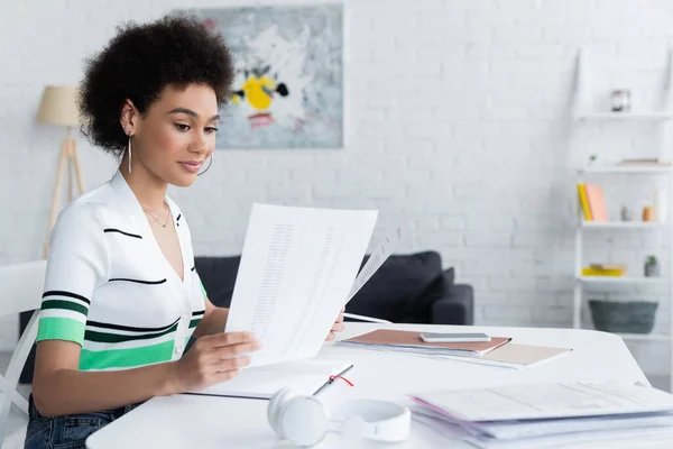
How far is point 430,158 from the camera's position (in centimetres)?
436

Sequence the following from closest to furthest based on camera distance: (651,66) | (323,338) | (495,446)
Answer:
(495,446)
(323,338)
(651,66)

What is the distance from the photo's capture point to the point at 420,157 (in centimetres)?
436

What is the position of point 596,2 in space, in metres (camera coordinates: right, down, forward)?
(1.34, -1.14, 4.20)

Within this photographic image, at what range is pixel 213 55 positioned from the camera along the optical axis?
1.59 meters

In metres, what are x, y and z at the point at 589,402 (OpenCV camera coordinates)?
(0.31, 0.22, 0.99)

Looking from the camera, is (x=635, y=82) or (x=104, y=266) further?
(x=635, y=82)

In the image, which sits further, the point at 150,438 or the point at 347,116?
the point at 347,116

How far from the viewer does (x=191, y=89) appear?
4.98 ft

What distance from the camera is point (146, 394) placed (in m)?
1.13

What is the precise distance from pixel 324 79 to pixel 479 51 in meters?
0.84

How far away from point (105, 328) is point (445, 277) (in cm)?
213

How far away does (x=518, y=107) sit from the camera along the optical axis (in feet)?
14.0

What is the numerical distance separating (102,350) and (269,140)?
3123 millimetres

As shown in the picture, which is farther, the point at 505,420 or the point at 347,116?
the point at 347,116

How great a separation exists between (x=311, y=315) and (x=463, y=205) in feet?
10.5

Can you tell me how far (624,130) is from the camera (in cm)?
422

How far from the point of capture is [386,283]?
11.7 ft

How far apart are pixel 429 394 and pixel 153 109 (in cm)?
78

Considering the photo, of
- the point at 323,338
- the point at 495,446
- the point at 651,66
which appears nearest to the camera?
the point at 495,446

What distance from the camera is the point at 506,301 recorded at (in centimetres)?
432

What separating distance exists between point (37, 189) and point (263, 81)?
1444 millimetres

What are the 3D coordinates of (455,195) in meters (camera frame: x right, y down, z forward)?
(0.64, -0.15, 4.34)
